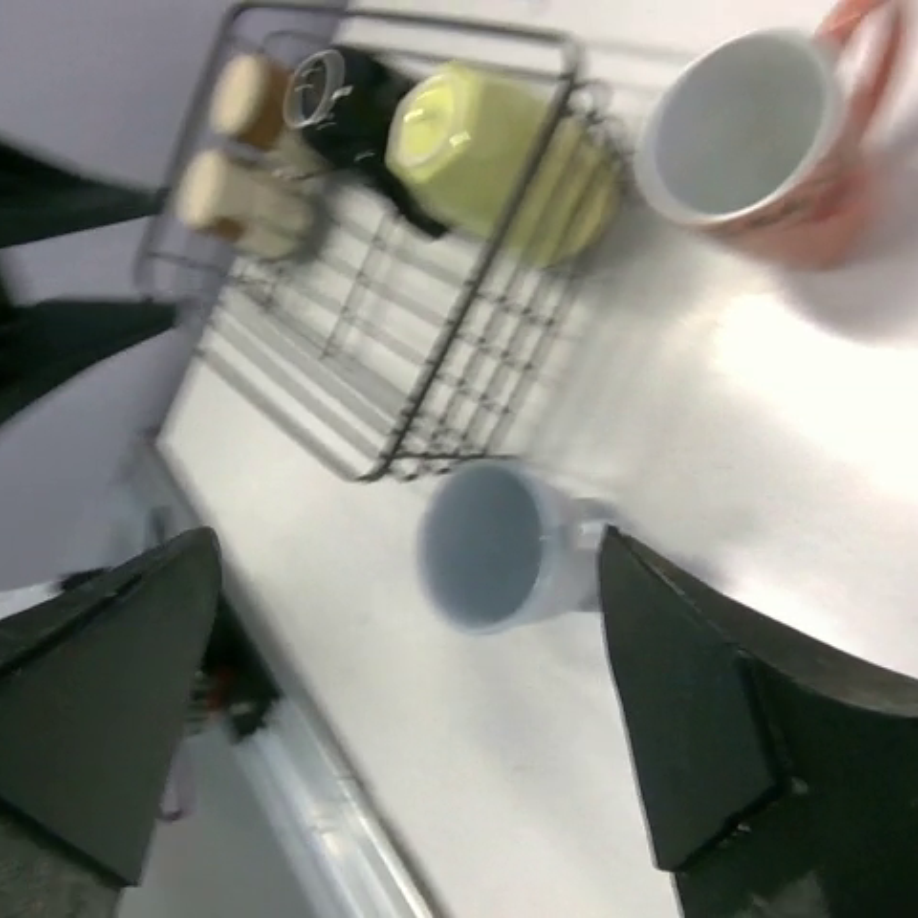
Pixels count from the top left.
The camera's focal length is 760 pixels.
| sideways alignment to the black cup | Left by 5.1 cm. |
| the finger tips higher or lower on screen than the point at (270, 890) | Higher. |
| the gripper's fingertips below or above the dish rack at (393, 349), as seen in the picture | Below. |
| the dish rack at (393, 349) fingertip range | 44.4 cm. |
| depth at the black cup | 44.6 cm. |
